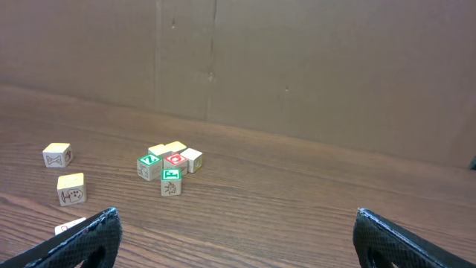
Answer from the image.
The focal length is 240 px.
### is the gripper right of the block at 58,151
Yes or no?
Yes.

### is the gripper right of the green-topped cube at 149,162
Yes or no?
Yes.

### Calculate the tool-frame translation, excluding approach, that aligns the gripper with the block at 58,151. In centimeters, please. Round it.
Left 30 centimeters, down 12 centimeters.

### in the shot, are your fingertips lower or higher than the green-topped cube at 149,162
Lower.

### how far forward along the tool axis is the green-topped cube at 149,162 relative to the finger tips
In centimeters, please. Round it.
27 centimeters.

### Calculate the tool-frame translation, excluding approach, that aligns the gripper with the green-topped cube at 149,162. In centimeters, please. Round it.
Left 15 centimeters, down 14 centimeters.

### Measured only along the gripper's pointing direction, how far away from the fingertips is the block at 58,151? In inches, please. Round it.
11 inches.

